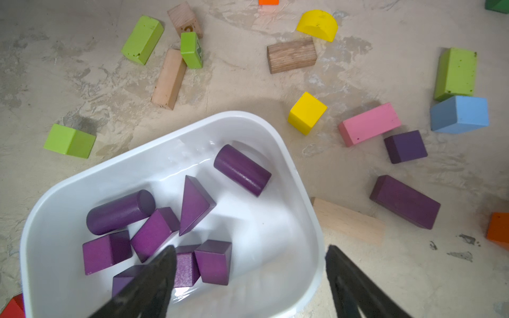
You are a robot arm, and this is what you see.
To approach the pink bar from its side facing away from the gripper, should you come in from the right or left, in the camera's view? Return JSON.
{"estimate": "right"}
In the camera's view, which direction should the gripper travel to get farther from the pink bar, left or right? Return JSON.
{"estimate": "left"}
